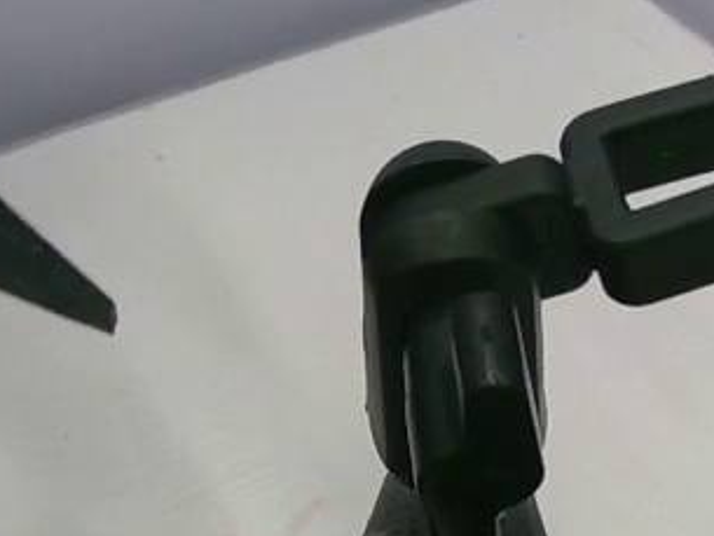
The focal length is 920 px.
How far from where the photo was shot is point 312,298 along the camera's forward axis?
49.0cm

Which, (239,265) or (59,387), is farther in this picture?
(239,265)

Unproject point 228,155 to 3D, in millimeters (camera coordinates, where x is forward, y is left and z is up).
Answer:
(569, 73, 64)

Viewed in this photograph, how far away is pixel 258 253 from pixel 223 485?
0.464ft

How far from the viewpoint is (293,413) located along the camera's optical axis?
44.3cm

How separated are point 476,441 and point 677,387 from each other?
0.388 meters

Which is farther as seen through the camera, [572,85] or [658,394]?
[572,85]

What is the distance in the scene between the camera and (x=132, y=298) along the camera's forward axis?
49.8 centimetres

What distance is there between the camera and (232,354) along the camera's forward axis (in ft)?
1.539

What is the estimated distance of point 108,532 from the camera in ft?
1.337

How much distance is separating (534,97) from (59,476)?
0.359 metres

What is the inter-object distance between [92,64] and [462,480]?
588 mm

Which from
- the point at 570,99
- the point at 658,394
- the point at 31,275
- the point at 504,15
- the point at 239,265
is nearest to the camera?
the point at 31,275

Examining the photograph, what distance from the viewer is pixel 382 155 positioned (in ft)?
1.848

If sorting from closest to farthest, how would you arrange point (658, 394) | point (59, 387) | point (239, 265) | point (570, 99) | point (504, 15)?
point (658, 394) < point (59, 387) < point (239, 265) < point (570, 99) < point (504, 15)

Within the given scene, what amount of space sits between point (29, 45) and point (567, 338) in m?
0.369

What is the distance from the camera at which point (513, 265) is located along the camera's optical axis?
8.8cm

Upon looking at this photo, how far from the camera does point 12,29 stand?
590mm

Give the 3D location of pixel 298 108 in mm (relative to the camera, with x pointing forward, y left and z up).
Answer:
(595, 34, 97)

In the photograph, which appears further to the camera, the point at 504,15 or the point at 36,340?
the point at 504,15

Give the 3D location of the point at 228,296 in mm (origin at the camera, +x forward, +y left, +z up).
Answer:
(495, 65, -16)

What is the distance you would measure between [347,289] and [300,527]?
13.9cm

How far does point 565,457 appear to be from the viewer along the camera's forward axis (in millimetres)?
415
